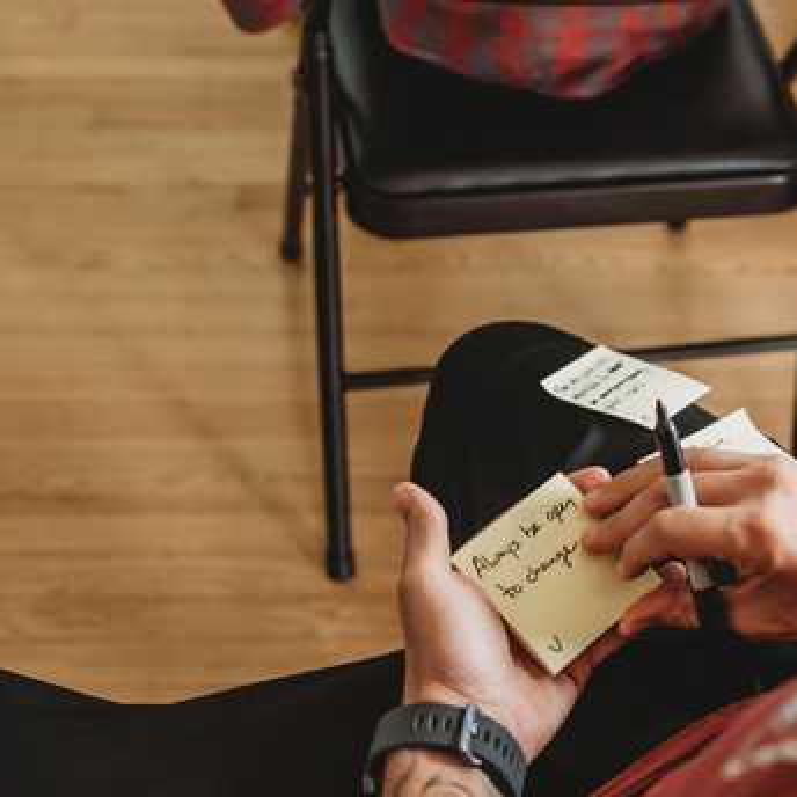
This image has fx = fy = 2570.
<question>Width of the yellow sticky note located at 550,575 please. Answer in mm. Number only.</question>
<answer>82</answer>
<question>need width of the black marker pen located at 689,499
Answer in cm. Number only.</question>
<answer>1.2</answer>
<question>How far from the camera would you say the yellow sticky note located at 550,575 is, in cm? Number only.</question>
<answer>136.4</answer>
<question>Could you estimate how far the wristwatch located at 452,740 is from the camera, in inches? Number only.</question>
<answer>50.4</answer>
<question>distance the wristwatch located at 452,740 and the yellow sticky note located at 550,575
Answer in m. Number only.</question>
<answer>0.125</answer>
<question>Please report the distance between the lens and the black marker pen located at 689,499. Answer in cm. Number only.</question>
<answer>136.4</answer>
